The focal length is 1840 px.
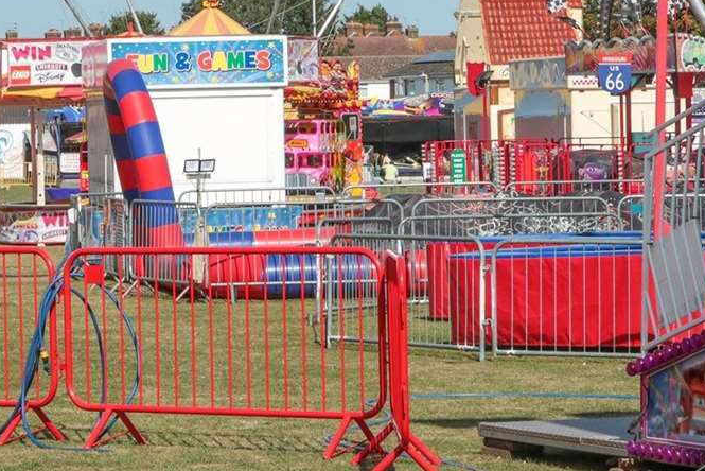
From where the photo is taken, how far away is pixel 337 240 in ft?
63.4

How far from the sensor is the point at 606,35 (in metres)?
37.1

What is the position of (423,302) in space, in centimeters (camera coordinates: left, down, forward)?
(-77, 73, 2021)

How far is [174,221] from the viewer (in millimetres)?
22062

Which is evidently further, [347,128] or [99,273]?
[347,128]

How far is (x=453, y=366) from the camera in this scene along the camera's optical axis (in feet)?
50.6

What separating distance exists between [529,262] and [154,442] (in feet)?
19.5

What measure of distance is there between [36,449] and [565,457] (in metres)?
3.05

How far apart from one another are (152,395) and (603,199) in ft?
30.2

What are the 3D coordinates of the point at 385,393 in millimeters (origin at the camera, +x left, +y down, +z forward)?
(-177, 865, 10271)

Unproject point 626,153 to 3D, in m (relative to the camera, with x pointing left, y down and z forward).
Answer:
(-4.38, -1.33, 29.92)

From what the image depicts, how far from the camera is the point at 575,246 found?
16489 mm

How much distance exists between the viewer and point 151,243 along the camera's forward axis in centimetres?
2187

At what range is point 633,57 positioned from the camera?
120ft

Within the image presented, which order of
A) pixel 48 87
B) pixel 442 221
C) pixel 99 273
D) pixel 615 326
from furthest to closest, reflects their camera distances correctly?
pixel 48 87 > pixel 442 221 > pixel 615 326 > pixel 99 273

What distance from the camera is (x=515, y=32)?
72.7 m

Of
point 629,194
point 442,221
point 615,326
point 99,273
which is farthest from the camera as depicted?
point 629,194

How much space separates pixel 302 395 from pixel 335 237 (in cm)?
771

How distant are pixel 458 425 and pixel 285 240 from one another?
1064cm

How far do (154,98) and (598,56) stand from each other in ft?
55.3

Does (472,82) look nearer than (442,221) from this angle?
No

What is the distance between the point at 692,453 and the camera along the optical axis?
916 centimetres
